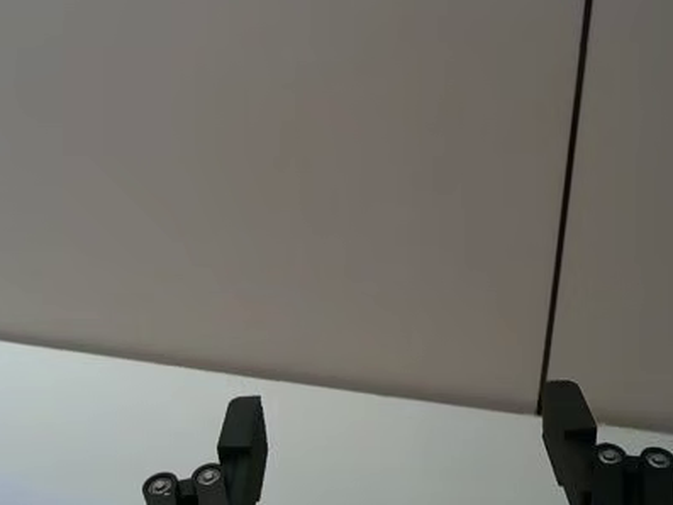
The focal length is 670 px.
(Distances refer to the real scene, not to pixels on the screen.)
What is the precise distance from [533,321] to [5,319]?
422 millimetres

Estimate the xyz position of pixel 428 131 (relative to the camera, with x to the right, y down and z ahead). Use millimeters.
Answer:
(55, -72, 394)

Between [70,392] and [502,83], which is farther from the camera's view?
[70,392]

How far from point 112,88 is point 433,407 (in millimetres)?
306

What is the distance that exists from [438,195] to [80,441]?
28.8 centimetres

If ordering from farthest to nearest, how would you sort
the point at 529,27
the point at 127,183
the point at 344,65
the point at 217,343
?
1. the point at 217,343
2. the point at 127,183
3. the point at 344,65
4. the point at 529,27

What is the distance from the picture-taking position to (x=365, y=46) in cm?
38.0

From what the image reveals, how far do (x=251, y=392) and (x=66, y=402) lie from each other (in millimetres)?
131

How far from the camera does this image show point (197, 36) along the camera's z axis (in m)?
0.406

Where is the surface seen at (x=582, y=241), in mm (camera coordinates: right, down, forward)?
(151, -7, 400)

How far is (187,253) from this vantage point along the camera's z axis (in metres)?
0.487

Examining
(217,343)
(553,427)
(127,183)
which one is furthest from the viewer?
(217,343)

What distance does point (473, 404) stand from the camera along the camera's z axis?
1.581 feet

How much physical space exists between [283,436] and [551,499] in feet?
0.586

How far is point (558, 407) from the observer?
0.544 ft

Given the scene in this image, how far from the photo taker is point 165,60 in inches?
16.50

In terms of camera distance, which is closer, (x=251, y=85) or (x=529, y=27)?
(x=529, y=27)

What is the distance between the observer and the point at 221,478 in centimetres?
15.2

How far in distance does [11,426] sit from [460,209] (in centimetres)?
34.0

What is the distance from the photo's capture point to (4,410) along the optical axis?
1.607 ft

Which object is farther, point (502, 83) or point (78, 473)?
point (78, 473)

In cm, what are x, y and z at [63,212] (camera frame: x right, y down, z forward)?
(-19.8, -2.9, 50.0)

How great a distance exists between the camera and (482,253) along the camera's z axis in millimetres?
423
